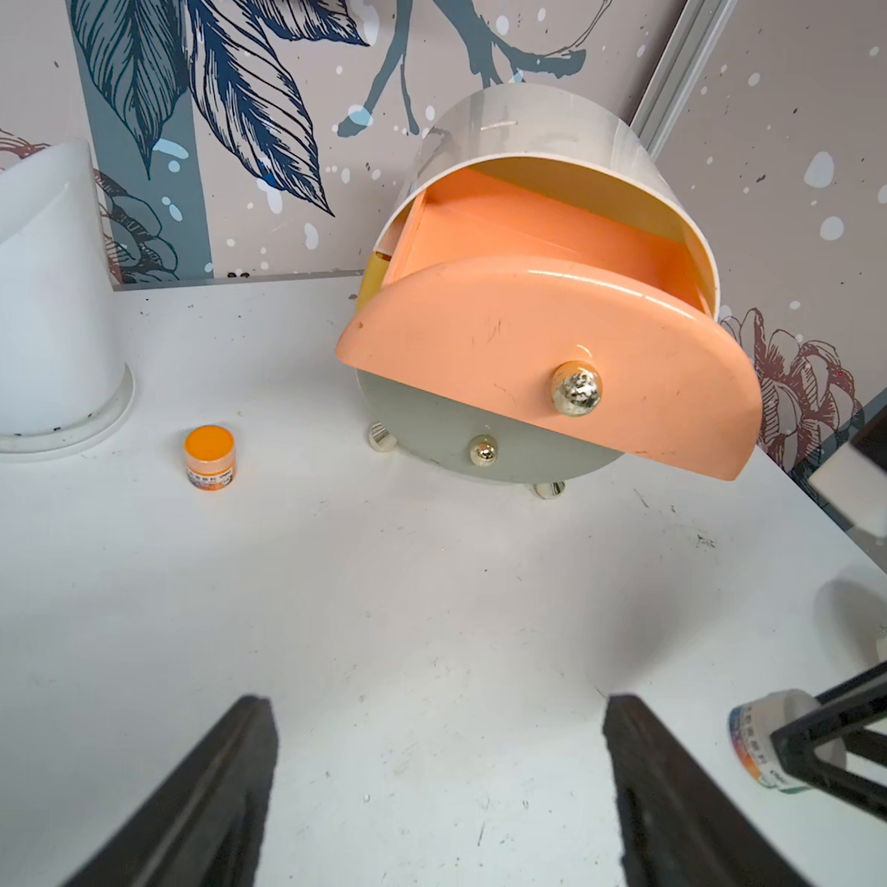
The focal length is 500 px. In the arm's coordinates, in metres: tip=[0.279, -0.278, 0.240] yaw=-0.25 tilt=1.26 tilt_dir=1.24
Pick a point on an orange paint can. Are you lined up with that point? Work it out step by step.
Orange paint can: at (209, 457)
Where the gripper would land if lowered vertically: (321, 866)
Offset right in the picture ≈ -0.115 m
Offset up in the picture ≈ 0.202 m
Picture right, in the arm's axes = (cos(yaw), sin(yaw)) = (cos(-0.25), sin(-0.25)) = (0.969, -0.247)
Picture up, in the arm's axes = (-sin(yaw), cos(yaw)) = (0.247, 0.969)
Move = offset right × picture right + offset up × picture up = -0.115 × (0.969, -0.247) + 0.202 × (0.247, 0.969) = (-0.062, 0.224) m
Target = tip + move = (0.279, -0.278) + (-0.062, 0.224) = (0.217, -0.054) m
Length of the move = √((-0.062)² + 0.224²) = 0.232 m
Lined up (within 0.02 m)? 0.232 ≥ 0.02, so no
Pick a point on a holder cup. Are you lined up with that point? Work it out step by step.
Holder cup: at (4, 290)
Where the gripper would land if lowered vertically: (321, 866)
Offset right in the picture ≈ -0.211 m
Offset up in the picture ≈ 0.199 m
Picture right, in the arm's axes = (cos(yaw), sin(yaw)) = (cos(-0.25), sin(-0.25)) = (0.969, -0.247)
Picture up, in the arm's axes = (-sin(yaw), cos(yaw)) = (0.247, 0.969)
Move = offset right × picture right + offset up × picture up = -0.211 × (0.969, -0.247) + 0.199 × (0.247, 0.969) = (-0.155, 0.245) m
Target = tip + move = (0.279, -0.278) + (-0.155, 0.245) = (0.124, -0.033) m
Length of the move = √((-0.155)² + 0.245²) = 0.290 m
Lined up (within 0.02 m)? 0.290 ≥ 0.02, so no
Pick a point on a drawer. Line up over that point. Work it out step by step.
Drawer: at (511, 145)
Where the gripper would land if lowered vertically: (321, 866)
Offset right in the picture ≈ 0.032 m
Offset up in the picture ≈ 0.262 m
Picture right, in the arm's axes = (cos(yaw), sin(yaw)) = (cos(-0.25), sin(-0.25)) = (0.969, -0.247)
Picture up, in the arm's axes = (-sin(yaw), cos(yaw)) = (0.247, 0.969)
Move = offset right × picture right + offset up × picture up = 0.032 × (0.969, -0.247) + 0.262 × (0.247, 0.969) = (0.096, 0.246) m
Target = tip + move = (0.279, -0.278) + (0.096, 0.246) = (0.375, -0.032) m
Length of the move = √(0.096² + 0.246²) = 0.264 m
Lined up before moving (within 0.02 m)? 0.264 ≥ 0.02, so no
